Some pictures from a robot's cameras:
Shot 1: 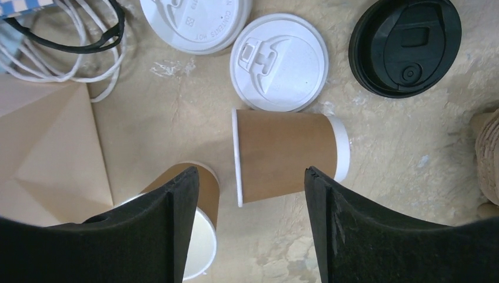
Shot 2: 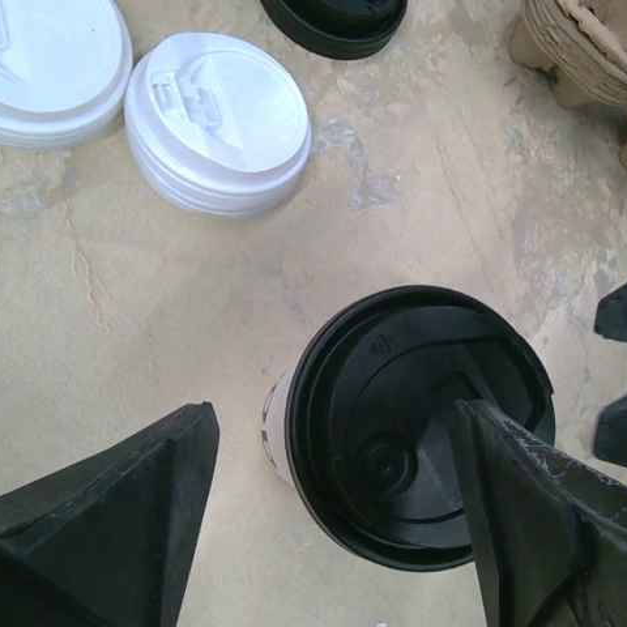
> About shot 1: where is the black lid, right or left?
right
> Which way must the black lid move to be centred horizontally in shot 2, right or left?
left
